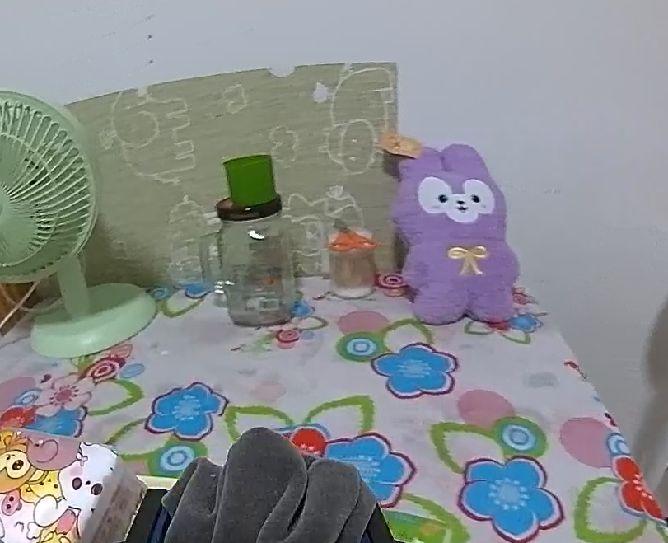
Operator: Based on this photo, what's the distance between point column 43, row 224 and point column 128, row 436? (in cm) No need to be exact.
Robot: 23
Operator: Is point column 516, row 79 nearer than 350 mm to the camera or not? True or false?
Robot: false
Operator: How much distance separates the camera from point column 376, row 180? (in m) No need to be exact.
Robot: 0.66
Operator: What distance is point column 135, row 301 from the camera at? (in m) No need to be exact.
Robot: 0.62
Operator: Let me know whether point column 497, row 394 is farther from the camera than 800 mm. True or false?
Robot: false
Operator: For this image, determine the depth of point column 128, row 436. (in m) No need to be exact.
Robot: 0.40
